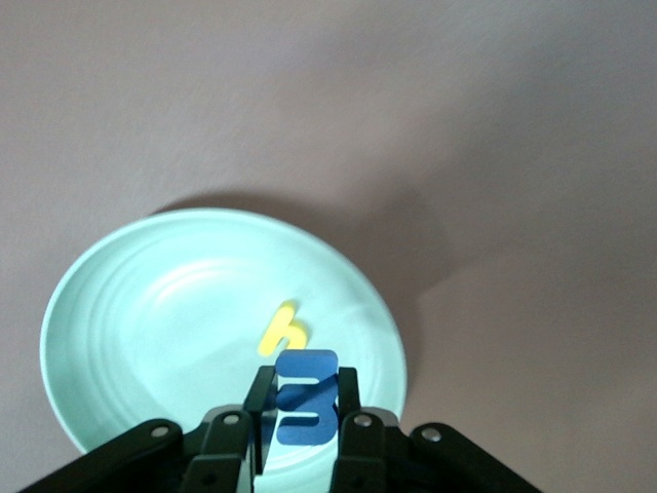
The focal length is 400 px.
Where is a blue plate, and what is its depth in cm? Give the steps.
Position in the image: (158, 317)
Edge pixels: (41, 341), (383, 302)
Span in the image = √((383 - 41)² + (341 - 302)²) = 344 px
Real span ≈ 18.2 cm
Distance = focal length · real span / span in the image = 400 · 18.2 / 344 = 21.2 cm
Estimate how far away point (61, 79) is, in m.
0.195
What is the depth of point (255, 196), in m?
0.212
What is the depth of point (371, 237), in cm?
21.8
